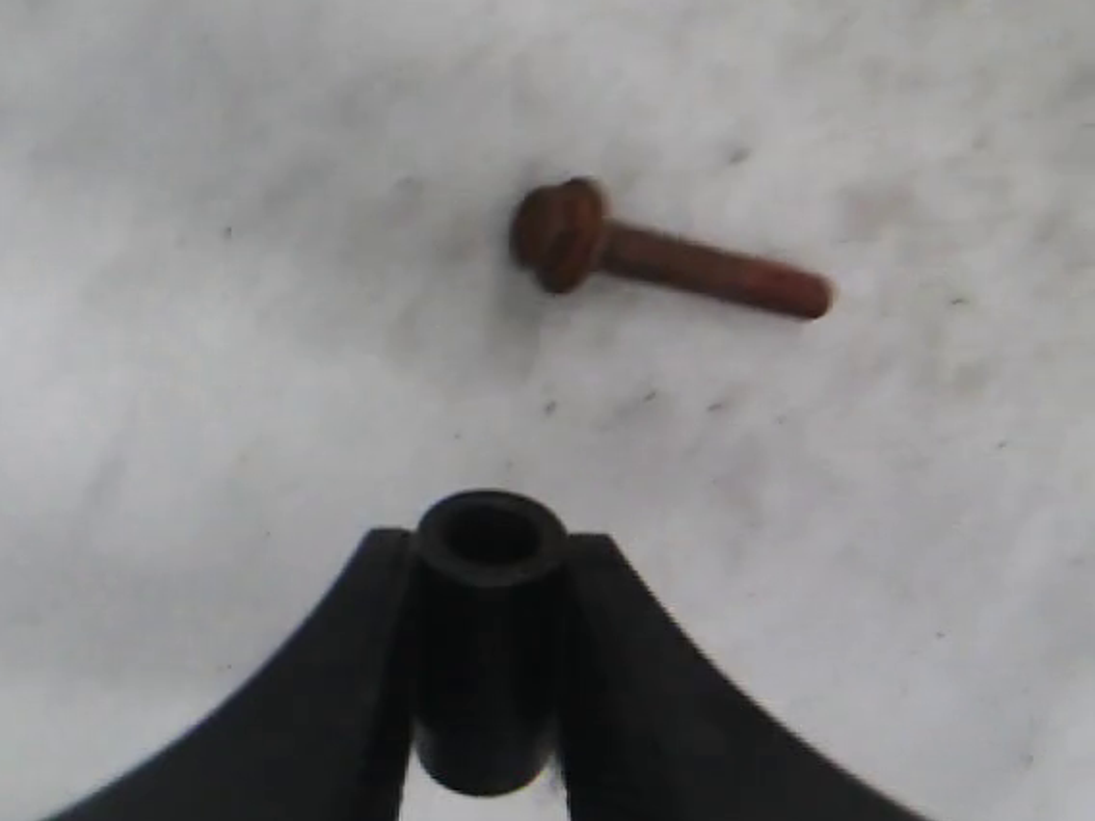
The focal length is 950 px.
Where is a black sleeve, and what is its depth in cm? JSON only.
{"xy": [488, 663], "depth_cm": 10.4}
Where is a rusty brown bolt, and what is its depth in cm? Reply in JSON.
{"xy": [662, 261], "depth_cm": 17.6}
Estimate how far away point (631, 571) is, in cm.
10.5
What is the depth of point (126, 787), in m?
0.064
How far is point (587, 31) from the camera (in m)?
0.165
